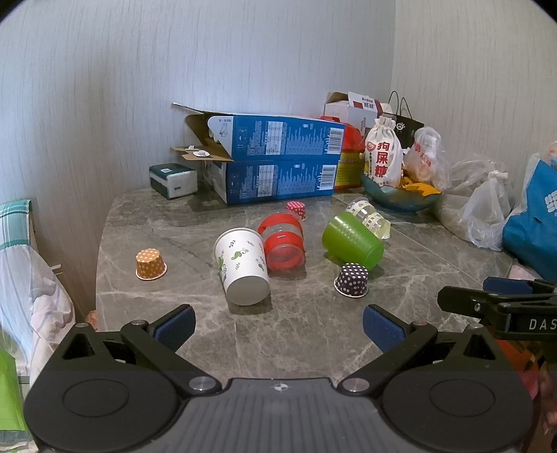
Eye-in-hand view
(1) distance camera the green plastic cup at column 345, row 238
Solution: 14.8 in.
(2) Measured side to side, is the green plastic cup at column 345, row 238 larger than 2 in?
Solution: Yes.
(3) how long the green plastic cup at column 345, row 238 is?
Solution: 3.8 in.
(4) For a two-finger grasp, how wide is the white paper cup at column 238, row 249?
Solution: 2.2 in.
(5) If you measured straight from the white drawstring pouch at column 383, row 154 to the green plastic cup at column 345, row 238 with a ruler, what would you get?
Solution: 13.4 in.
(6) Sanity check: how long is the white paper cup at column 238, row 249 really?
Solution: 3.8 in.
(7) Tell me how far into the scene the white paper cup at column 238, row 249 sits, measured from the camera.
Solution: 12.1 in.
